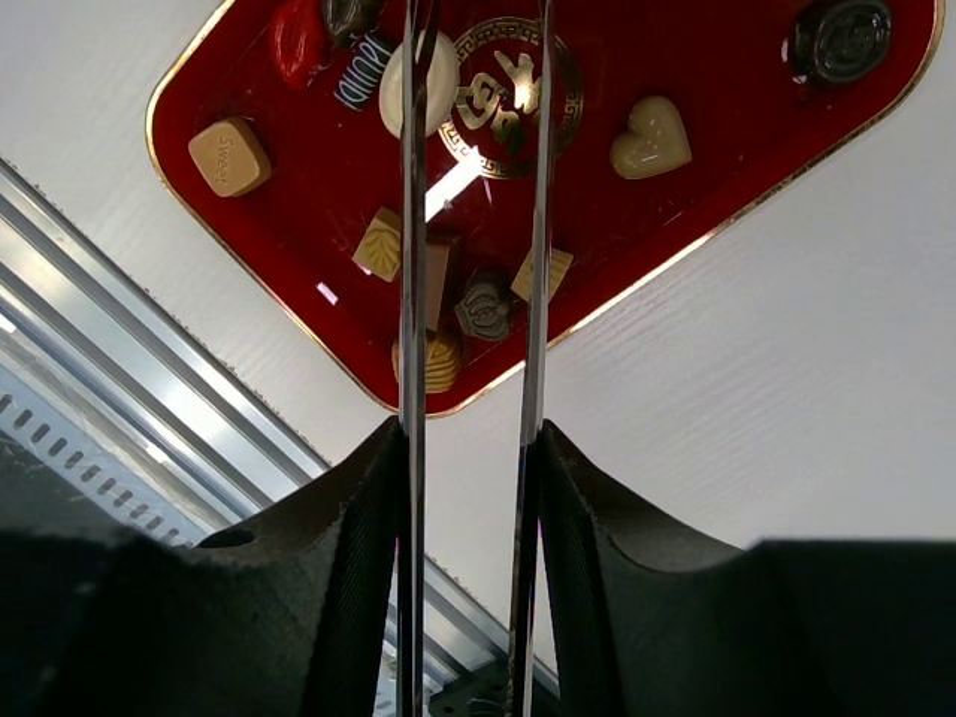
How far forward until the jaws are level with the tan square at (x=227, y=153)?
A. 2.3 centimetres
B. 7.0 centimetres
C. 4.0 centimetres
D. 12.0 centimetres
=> D
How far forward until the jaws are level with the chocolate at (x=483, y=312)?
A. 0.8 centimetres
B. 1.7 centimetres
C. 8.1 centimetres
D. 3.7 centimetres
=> C
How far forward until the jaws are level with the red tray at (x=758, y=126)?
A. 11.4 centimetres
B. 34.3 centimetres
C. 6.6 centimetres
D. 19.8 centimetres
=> A
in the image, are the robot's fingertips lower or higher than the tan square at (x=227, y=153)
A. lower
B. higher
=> A
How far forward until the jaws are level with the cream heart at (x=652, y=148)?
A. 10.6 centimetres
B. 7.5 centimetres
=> A
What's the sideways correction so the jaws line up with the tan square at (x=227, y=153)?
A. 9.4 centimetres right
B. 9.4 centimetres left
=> B
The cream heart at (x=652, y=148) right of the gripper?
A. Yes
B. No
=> A
